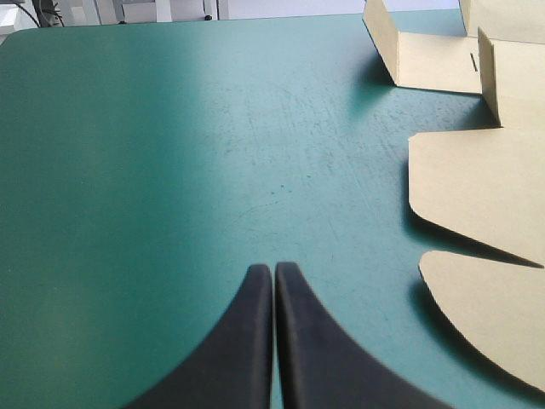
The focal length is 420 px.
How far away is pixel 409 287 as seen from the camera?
323 millimetres

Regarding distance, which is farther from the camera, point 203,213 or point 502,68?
point 502,68

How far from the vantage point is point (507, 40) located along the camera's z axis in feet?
2.204

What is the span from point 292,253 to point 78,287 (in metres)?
0.167

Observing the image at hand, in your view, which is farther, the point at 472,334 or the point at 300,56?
the point at 300,56

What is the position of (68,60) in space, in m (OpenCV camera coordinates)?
(-0.288, -0.177, 0.612)

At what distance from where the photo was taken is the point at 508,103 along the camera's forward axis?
1.712ft

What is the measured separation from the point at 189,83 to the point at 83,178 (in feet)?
0.682

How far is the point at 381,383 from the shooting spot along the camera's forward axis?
6.3 centimetres

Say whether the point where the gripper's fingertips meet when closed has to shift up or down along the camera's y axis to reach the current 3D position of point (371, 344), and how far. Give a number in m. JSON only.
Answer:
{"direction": "down", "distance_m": 0.079}

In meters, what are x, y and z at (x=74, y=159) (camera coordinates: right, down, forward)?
(-0.203, -0.025, 0.442)

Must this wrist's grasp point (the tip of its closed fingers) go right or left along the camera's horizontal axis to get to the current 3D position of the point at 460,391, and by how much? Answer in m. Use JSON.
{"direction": "right", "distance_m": 0.118}

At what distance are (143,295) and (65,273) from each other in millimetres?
68

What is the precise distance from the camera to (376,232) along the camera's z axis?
365 mm

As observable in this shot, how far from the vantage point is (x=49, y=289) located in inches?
12.73

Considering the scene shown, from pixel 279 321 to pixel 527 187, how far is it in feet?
1.293

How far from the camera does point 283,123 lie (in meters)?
0.494

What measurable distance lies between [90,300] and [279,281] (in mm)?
260

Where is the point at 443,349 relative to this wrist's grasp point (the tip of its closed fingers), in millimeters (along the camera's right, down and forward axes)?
(116, 81, 166)

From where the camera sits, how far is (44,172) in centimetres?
42.7

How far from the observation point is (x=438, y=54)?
62.4 centimetres

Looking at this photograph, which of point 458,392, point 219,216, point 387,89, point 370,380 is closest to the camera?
point 370,380

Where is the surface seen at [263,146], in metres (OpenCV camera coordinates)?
(-0.006, -0.041, 0.459)

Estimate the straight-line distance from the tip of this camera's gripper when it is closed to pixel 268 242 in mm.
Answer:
237

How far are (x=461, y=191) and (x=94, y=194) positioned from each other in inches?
13.71

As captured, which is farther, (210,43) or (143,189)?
(210,43)

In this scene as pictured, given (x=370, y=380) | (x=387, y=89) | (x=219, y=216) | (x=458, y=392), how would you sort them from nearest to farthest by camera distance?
(x=370, y=380)
(x=458, y=392)
(x=219, y=216)
(x=387, y=89)
